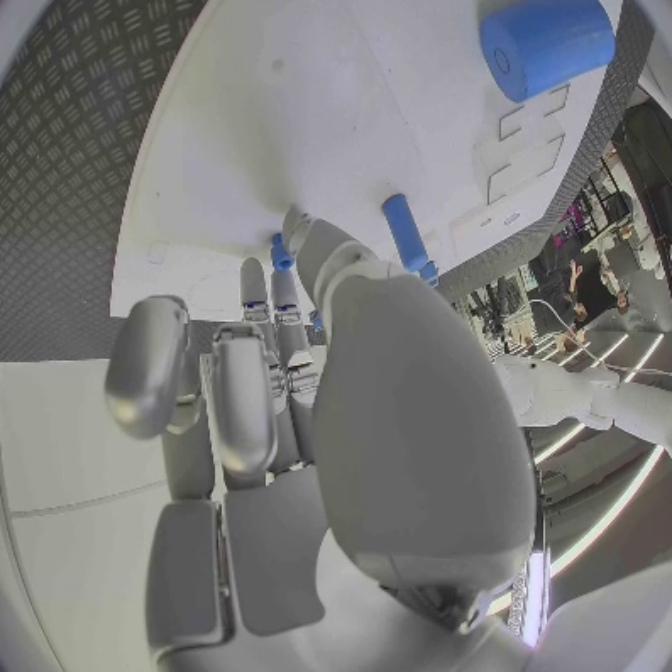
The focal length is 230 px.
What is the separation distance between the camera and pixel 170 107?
0.053 metres

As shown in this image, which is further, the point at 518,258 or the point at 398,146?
the point at 518,258

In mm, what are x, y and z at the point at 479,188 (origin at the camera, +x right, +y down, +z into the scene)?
(116, -95, 147)

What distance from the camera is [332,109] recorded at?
78 mm

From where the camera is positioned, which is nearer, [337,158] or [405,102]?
[405,102]

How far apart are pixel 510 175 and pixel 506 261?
42.4 cm

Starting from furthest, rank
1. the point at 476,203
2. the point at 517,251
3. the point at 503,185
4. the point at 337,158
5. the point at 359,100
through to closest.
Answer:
the point at 517,251
the point at 476,203
the point at 503,185
the point at 337,158
the point at 359,100

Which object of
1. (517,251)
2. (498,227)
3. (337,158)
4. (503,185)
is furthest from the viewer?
(517,251)

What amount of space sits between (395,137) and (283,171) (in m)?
0.059

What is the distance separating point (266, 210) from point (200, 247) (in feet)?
0.158

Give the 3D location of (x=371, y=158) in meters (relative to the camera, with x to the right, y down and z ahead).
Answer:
(0.019, -0.077, 0.108)

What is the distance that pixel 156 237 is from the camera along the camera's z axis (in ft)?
0.334

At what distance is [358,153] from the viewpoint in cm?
10.3

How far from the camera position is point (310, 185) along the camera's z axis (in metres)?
0.113

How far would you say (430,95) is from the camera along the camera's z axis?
0.079m

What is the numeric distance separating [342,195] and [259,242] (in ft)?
0.195

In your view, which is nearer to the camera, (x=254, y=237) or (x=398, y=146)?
(x=398, y=146)

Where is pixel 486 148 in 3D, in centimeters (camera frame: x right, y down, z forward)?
(9.9, -9.8, 10.9)

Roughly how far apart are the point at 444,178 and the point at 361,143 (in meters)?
0.076

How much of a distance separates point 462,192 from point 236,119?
0.168 metres

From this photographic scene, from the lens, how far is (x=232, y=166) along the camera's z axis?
0.286 feet

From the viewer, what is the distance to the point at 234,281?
0.574 ft

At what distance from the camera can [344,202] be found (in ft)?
0.440
